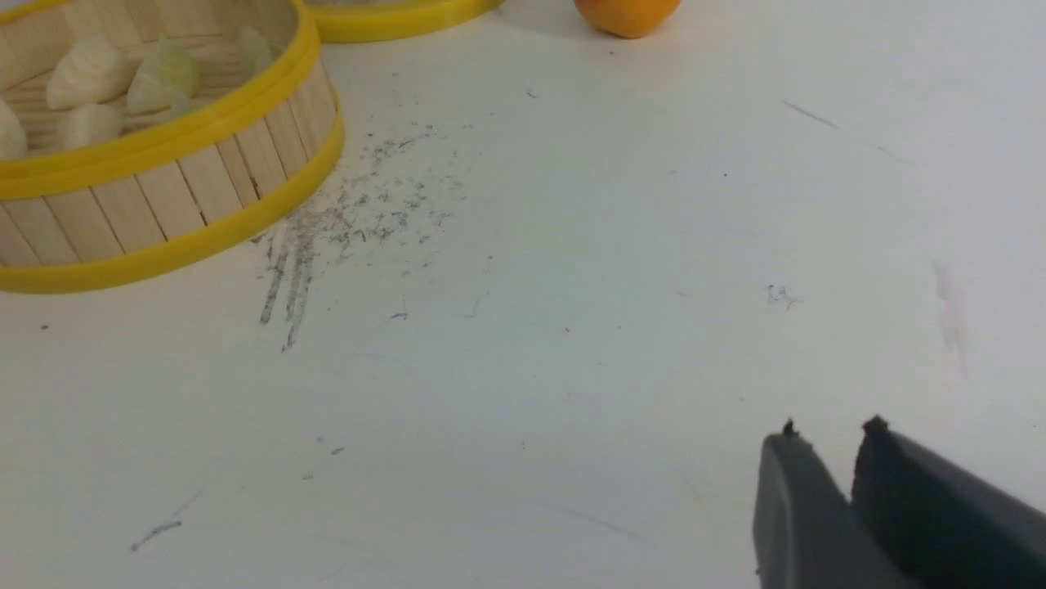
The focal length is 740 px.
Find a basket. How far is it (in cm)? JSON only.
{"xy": [163, 204], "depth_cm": 33.2}
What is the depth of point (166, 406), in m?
0.290
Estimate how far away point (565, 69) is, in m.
0.477
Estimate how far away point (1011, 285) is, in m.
0.304
